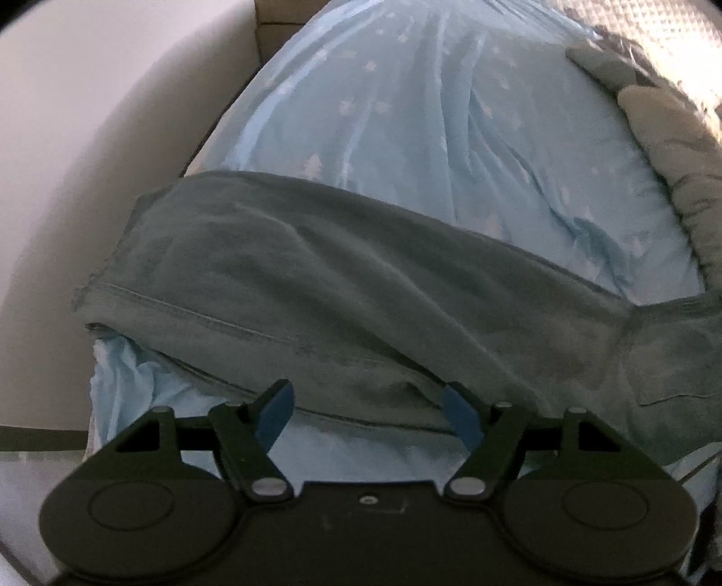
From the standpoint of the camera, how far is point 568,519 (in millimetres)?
43

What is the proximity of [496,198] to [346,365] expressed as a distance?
0.282 metres

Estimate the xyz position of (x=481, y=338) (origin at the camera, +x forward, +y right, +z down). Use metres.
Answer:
(0.324, 0.113, 0.032)

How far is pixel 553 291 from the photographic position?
341mm

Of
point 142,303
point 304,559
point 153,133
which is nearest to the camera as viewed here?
point 304,559

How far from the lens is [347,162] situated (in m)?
0.391

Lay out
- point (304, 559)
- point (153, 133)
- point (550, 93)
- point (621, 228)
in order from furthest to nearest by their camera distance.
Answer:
point (153, 133)
point (550, 93)
point (621, 228)
point (304, 559)

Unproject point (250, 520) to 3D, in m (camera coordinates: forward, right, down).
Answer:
(0.048, -0.021, 0.038)

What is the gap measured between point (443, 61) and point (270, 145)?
0.379 metres

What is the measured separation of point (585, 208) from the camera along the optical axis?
40.9cm

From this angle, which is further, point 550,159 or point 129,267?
point 550,159

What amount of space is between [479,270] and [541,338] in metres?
0.101

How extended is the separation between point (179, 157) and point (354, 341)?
967 mm

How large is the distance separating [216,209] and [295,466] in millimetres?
287

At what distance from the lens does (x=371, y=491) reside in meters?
0.058

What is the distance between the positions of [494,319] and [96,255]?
89.7 cm

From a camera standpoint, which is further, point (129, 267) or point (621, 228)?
point (621, 228)

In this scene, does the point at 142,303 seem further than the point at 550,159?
No

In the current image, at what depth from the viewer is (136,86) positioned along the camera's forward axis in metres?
0.552

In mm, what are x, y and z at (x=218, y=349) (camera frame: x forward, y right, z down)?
(297, -144, 41)

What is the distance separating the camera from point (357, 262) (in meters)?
0.326

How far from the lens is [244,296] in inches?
12.26

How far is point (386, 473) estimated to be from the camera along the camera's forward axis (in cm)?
29.0
